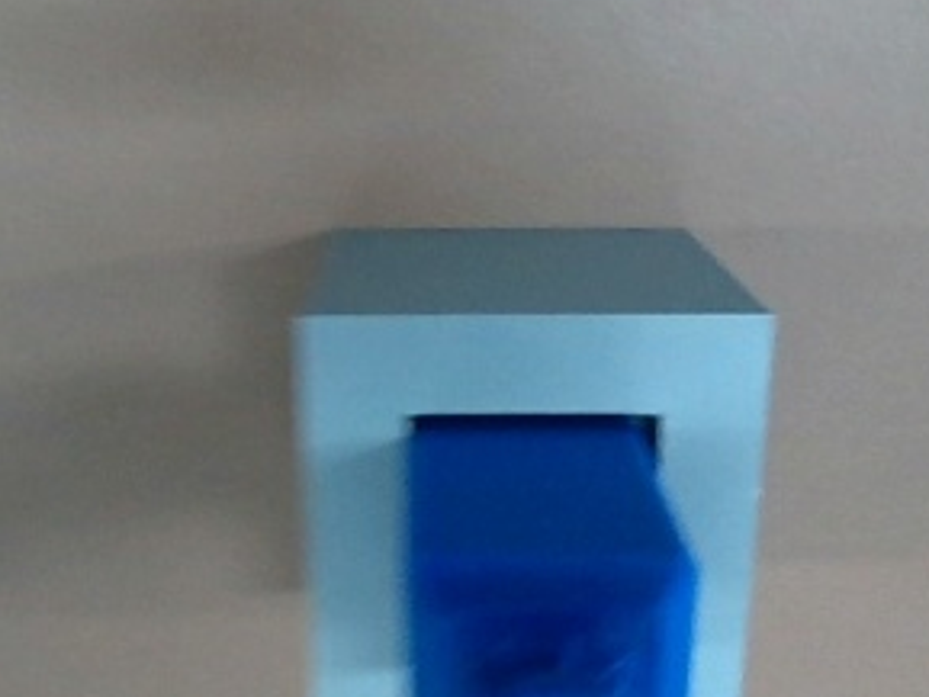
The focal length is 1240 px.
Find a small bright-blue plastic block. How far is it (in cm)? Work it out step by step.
Position in the image: (548, 554)
Opposite edges: (409, 616), (689, 616)
Span in the image = 689 − 409 = 280 px
True span ≈ 4.4 cm
Distance from the camera = focal length × true span / span in the image = 1240 × 4.4 / 280 = 19.5 cm
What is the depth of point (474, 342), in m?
0.240
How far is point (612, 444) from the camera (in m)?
0.238
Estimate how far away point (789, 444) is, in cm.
33.2
